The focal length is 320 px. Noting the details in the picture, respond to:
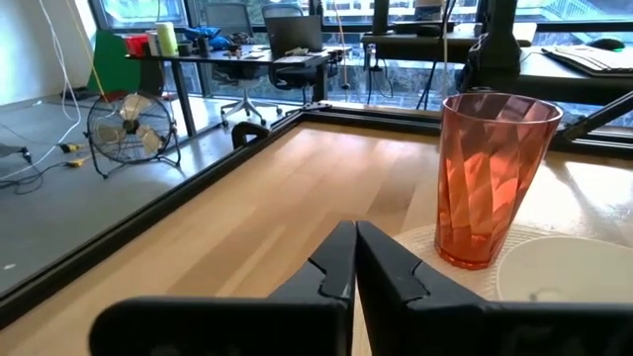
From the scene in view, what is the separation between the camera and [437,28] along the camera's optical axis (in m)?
0.933

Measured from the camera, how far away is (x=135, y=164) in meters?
2.665

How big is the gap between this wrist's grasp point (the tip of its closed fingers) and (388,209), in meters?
0.323

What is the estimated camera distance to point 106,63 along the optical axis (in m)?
3.317

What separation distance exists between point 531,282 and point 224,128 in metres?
3.383

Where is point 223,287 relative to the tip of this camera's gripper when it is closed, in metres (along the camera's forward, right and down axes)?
(0.205, -0.105, 0.086)

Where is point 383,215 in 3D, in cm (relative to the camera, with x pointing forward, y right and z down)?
(40.8, 8.1, 4.4)

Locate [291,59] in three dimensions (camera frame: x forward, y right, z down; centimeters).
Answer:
(195.0, -17.2, -73.7)

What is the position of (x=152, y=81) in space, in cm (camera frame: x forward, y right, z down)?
(316.0, -165.8, -98.4)

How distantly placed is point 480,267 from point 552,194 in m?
0.208

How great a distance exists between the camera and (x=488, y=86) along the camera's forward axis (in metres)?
0.552

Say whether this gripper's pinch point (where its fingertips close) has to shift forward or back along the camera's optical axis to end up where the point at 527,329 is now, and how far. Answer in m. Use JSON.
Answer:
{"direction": "back", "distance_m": 0.075}

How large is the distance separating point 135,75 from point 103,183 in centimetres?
131.1

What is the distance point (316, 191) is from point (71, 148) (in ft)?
11.303

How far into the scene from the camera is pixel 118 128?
2.666 meters

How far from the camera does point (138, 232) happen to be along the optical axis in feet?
1.283

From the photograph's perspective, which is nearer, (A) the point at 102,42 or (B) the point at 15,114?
(A) the point at 102,42

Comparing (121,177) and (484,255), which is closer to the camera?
(484,255)

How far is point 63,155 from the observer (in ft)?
9.473

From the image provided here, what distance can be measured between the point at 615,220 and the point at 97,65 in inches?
167.47

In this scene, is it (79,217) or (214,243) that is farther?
(79,217)

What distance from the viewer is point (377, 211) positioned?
41.8 cm

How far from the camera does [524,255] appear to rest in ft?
0.851

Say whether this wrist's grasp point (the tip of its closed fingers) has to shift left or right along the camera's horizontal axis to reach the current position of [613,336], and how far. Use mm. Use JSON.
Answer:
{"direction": "right", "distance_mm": 22}

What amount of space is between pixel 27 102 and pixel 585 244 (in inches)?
218.93

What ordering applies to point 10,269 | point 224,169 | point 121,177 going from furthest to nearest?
point 121,177 → point 10,269 → point 224,169

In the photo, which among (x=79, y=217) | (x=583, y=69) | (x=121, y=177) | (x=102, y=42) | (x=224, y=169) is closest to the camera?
(x=224, y=169)
